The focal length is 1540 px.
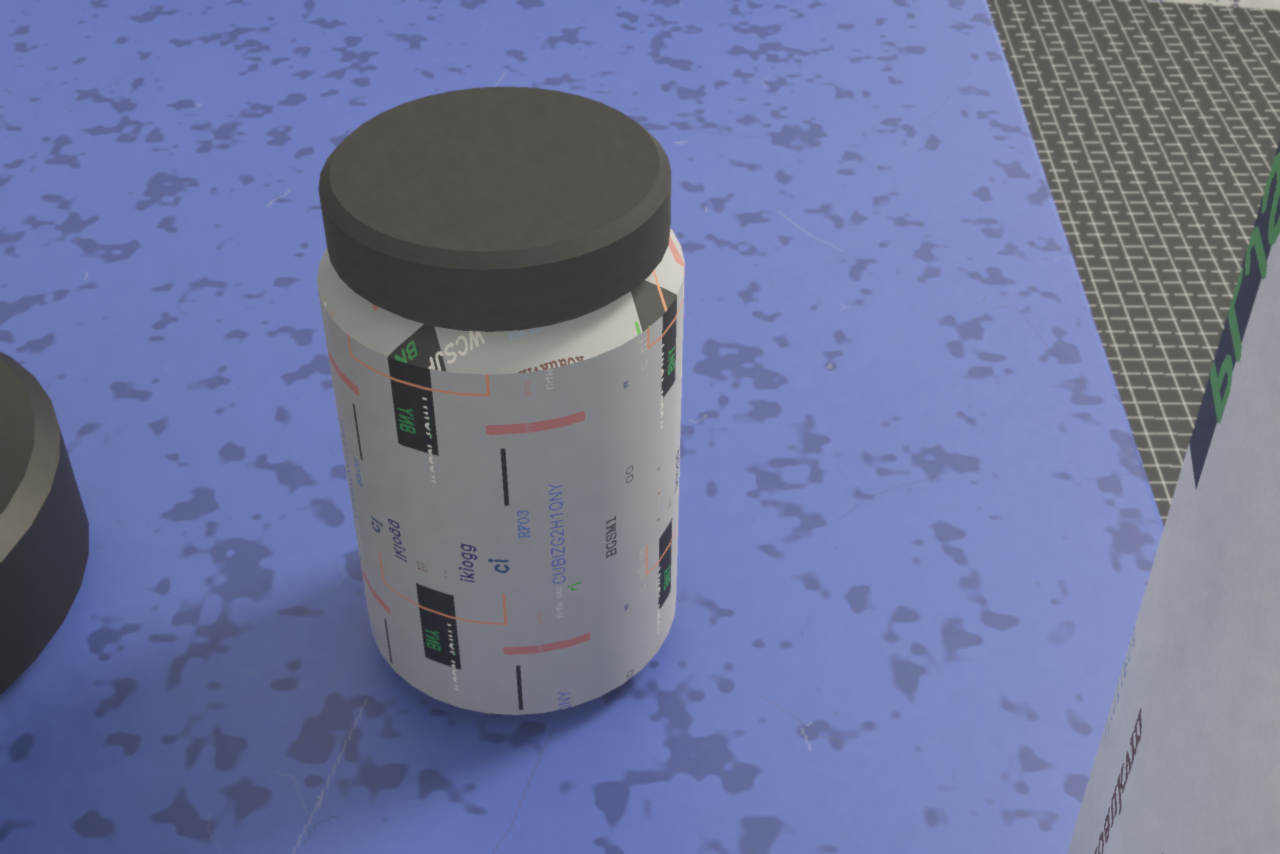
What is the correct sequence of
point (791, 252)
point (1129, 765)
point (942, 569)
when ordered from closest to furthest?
point (1129, 765) < point (942, 569) < point (791, 252)

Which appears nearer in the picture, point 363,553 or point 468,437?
point 468,437

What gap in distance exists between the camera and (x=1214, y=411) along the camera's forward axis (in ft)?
0.63

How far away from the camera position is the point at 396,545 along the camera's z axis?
0.902ft

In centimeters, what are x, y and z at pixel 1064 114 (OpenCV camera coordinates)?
(52.5, -38.6, 190.0)

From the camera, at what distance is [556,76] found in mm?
515

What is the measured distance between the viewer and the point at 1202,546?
19.1cm

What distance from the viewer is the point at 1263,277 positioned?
17.7cm

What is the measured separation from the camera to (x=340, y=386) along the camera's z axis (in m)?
0.26

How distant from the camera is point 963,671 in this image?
311mm

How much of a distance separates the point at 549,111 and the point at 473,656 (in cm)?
10.0

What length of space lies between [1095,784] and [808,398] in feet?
0.50

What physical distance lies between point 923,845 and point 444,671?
0.308 feet

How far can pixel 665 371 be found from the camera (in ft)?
0.87

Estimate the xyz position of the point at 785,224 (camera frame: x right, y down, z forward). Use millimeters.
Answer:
(42, -58, 443)

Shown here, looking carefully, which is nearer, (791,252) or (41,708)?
(41,708)

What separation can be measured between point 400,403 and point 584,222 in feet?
0.14
